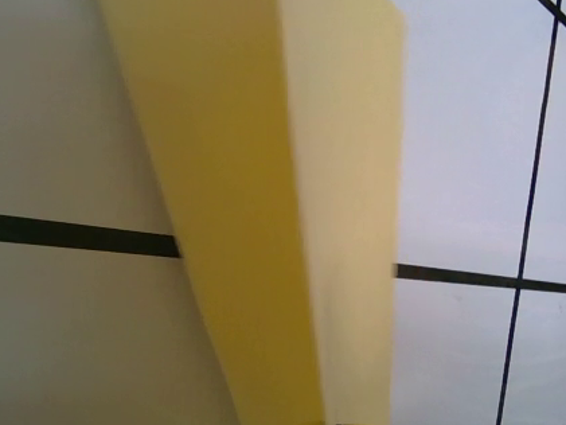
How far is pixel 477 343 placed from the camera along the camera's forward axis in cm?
17.2

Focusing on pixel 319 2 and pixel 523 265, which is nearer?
pixel 319 2

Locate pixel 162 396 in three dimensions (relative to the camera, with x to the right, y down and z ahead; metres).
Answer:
(-0.023, 0.035, 0.100)

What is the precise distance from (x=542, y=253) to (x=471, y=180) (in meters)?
0.060

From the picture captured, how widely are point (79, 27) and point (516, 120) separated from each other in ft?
0.469

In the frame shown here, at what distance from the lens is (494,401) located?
0.594 feet

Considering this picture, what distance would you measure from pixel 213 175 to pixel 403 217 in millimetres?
63

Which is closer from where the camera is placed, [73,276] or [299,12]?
[73,276]

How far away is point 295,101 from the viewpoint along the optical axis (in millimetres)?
111

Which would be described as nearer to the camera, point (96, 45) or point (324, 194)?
point (96, 45)

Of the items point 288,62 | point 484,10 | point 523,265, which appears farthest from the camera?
point 523,265

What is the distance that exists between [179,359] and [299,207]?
0.039 metres

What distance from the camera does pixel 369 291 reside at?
13.2 centimetres

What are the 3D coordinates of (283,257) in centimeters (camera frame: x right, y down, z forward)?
(0.0, 0.9, 10.9)

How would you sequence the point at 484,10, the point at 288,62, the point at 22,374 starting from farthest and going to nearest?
the point at 484,10, the point at 288,62, the point at 22,374

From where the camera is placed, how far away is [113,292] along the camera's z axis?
9.4 cm

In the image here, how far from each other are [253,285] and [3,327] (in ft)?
0.142

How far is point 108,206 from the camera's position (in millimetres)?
93

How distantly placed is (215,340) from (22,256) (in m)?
0.039

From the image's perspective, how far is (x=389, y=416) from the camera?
0.469ft

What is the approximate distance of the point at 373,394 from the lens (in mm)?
136

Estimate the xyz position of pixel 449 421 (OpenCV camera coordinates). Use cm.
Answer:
(5.4, 6.8, 16.4)

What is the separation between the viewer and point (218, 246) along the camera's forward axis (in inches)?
3.99
